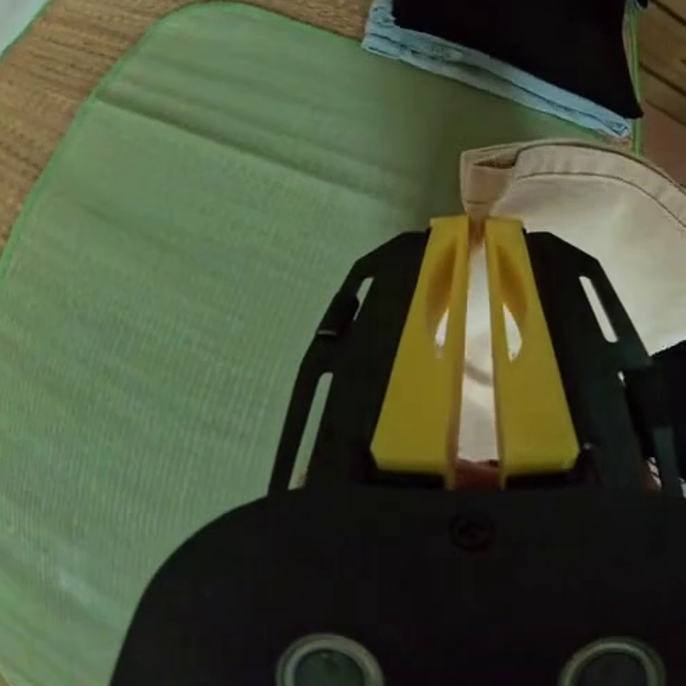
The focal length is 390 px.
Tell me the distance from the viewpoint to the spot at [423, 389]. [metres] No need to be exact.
The depth is 0.08 metres.
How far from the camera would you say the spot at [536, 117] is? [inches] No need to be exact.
Depth: 19 inches.
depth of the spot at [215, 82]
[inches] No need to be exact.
About 19 inches.
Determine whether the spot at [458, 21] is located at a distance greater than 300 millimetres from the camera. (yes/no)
Yes.
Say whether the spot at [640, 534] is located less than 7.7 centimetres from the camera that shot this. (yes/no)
Yes.
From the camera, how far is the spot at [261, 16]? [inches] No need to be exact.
The spot at [261, 16] sits about 19 inches away.
